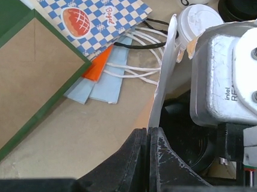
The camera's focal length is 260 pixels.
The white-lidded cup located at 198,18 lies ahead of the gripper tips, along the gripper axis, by 31 cm.
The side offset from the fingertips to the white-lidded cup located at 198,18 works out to 7 cm to the right.
